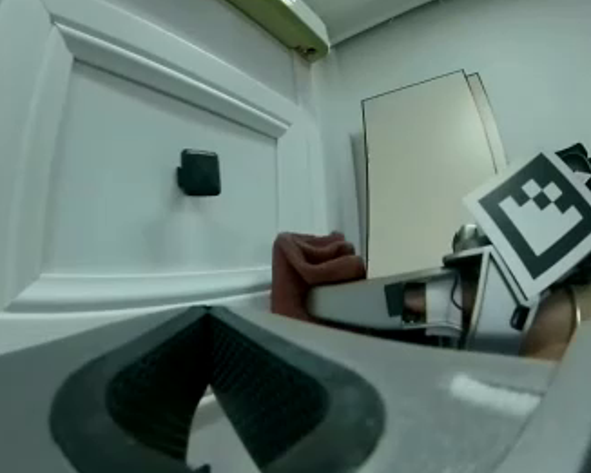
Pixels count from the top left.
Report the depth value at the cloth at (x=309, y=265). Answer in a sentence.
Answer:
The distance between the lens and the cloth at (x=309, y=265) is 7.9 in.
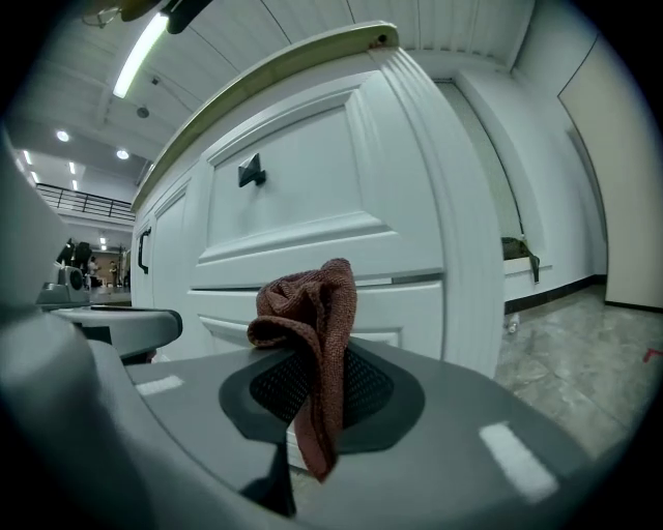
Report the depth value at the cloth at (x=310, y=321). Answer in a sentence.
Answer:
The distance between the lens and the cloth at (x=310, y=321) is 3.7 in.
